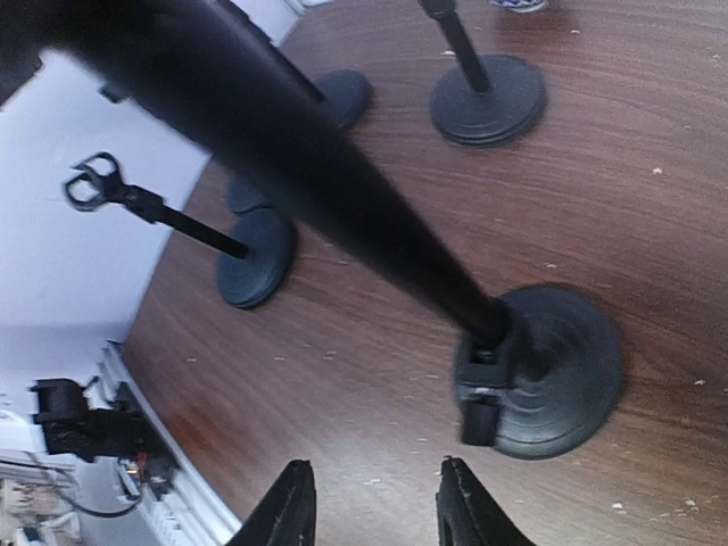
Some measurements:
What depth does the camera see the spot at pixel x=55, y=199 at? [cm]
roughly 43.8 centimetres
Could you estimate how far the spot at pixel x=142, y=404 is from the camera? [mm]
roughly 441 millimetres
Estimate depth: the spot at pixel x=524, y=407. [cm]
roughly 21.0 centimetres
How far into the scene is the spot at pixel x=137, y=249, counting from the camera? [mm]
roughly 568 millimetres
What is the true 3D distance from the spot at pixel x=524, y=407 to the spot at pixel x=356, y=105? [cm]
roughly 33.4 centimetres
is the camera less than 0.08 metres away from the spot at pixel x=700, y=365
no
